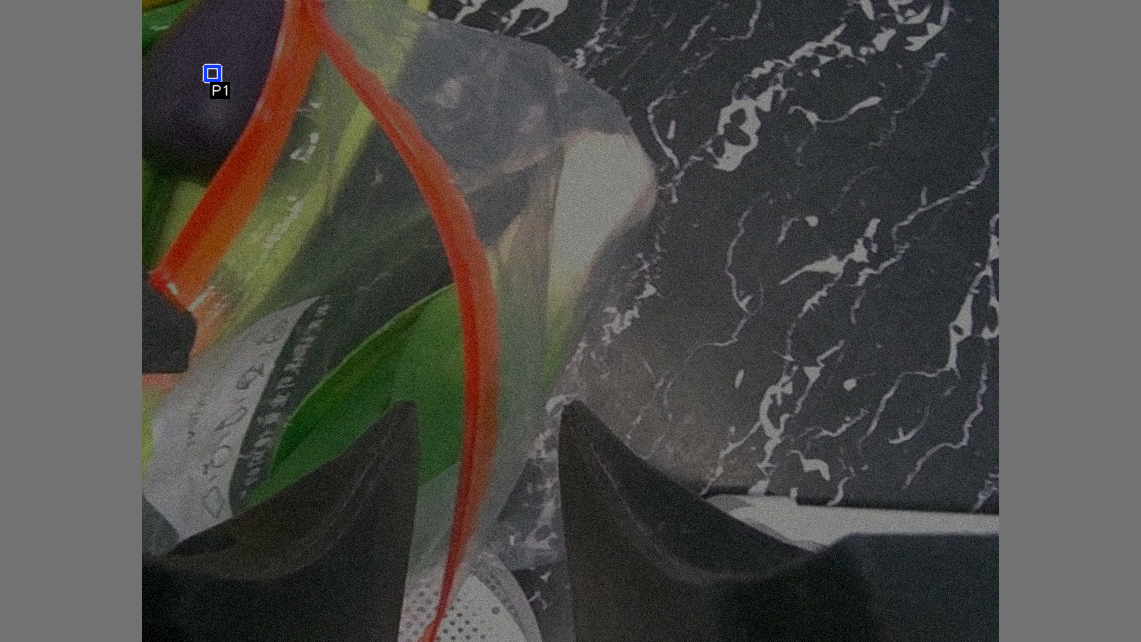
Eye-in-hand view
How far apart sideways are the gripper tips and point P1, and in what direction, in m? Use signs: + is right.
-0.120
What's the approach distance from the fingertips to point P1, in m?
0.211
